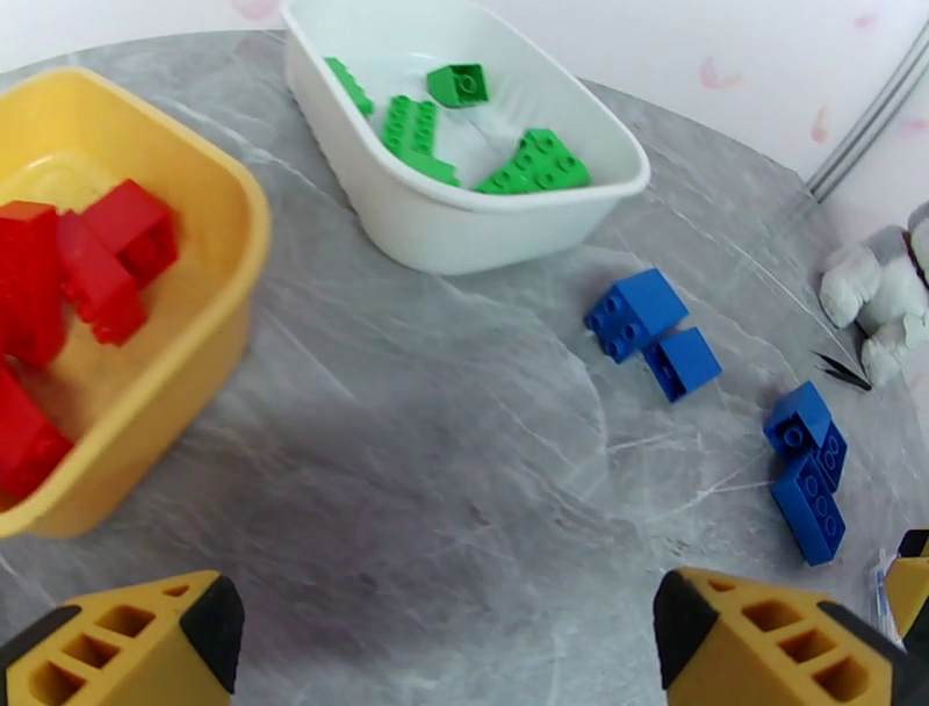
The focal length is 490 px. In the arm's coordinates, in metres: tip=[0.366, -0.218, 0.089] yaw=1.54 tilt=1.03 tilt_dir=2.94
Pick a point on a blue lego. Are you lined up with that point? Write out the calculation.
Blue lego: pixel (640, 307)
Going straight down, the gripper lands at: (392, 609)
Gap right in the image ~ 0.107 m
Gap up in the image ~ 0.132 m
Image right, in the arm's axes = (cos(yaw), sin(yaw)) = (cos(1.54), sin(1.54)) = (0.031, 1.000)
Image up, in the arm's axes = (-sin(yaw), cos(yaw)) = (-1.000, 0.031)
Move = gap right * image right + gap up * image up = 0.107 * (0.031, 1.000) + 0.132 * (-1.000, 0.031) = (-0.129, 0.111) m
Target = tip + move = (0.366, -0.218) + (-0.129, 0.111) = (0.237, -0.107) m
Distance to move = sqrt((-0.129)**2 + 0.111**2) = 0.170 m
Lined up (within 0.02 m)? 0.170 >= 0.02, so no
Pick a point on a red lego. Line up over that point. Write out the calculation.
Red lego: pixel (130, 222)
Going straight down, the gripper lands at: (392, 609)
Gap right in the image ~ -0.129 m
Gap up in the image ~ 0.130 m
Image right, in the arm's axes = (cos(yaw), sin(yaw)) = (cos(1.54), sin(1.54)) = (0.031, 1.000)
Image up, in the arm's axes = (-sin(yaw), cos(yaw)) = (-1.000, 0.031)
Move = gap right * image right + gap up * image up = -0.129 * (0.031, 1.000) + 0.130 * (-1.000, 0.031) = (-0.134, -0.125) m
Target = tip + move = (0.366, -0.218) + (-0.134, -0.125) = (0.232, -0.343) m
Distance to move = sqrt((-0.134)**2 + (-0.125)**2) = 0.183 m
Lined up before the move (within 0.02 m)? 0.183 >= 0.02, so no
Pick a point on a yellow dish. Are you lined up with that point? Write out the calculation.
Yellow dish: pixel (79, 136)
Going straight down, the gripper lands at: (392, 609)
Gap right in the image ~ -0.215 m
Gap up in the image ~ 0.210 m
Image right, in the arm's axes = (cos(yaw), sin(yaw)) = (cos(1.54), sin(1.54)) = (0.031, 1.000)
Image up, in the arm's axes = (-sin(yaw), cos(yaw)) = (-1.000, 0.031)
Move = gap right * image right + gap up * image up = -0.215 * (0.031, 1.000) + 0.210 * (-1.000, 0.031) = (-0.217, -0.208) m
Target = tip + move = (0.366, -0.218) + (-0.217, -0.208) = (0.149, -0.426) m
Distance to move = sqrt((-0.217)**2 + (-0.208)**2) = 0.301 m
Lined up (within 0.02 m)? 0.301 >= 0.02, so no
